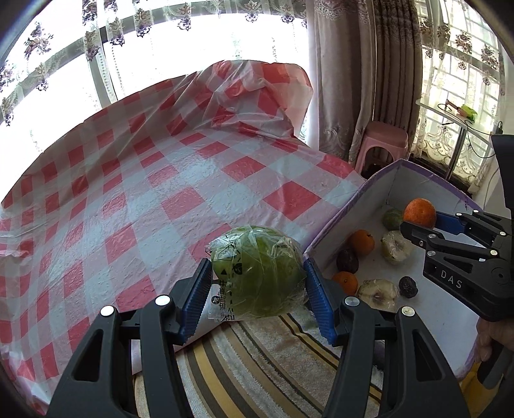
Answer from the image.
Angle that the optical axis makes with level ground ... 44 degrees
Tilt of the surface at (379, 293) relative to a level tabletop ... 6 degrees
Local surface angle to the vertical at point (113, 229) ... 90 degrees
